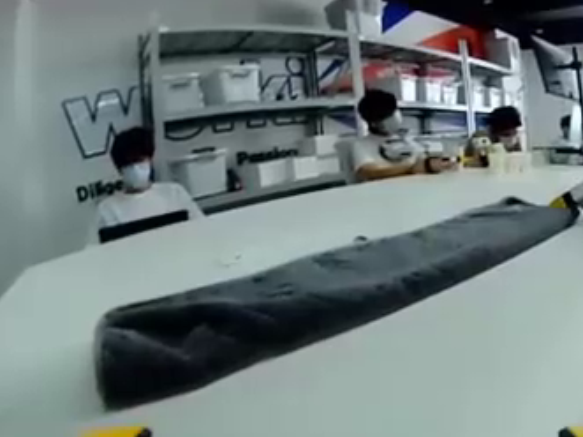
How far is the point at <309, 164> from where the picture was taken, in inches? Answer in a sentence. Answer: The camera is separated from the point at <309, 164> by 104.9 inches.
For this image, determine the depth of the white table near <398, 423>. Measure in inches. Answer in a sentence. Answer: As far as I can tell, the white table near <398, 423> is 7.1 inches from the camera.
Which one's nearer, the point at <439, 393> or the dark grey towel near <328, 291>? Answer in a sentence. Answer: Between the point at <439, 393> and the dark grey towel near <328, 291>, the one closer to the camera is the point at <439, 393>.
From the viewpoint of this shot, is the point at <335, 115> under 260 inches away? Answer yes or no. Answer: yes
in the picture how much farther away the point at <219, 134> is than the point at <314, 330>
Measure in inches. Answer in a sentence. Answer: How much farther the point at <219, 134> is than the point at <314, 330> from the camera: 95.9 inches.
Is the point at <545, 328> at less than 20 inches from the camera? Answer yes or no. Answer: yes
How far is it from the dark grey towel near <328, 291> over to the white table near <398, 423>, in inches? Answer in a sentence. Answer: The white table near <398, 423> lies at a distance from the dark grey towel near <328, 291> of about 5.7 inches.
